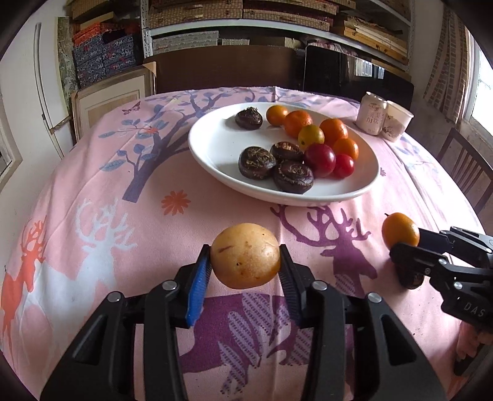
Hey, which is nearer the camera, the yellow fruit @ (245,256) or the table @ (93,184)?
the yellow fruit

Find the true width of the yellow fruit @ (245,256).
4.0 centimetres

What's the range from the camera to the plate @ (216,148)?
24.1 centimetres

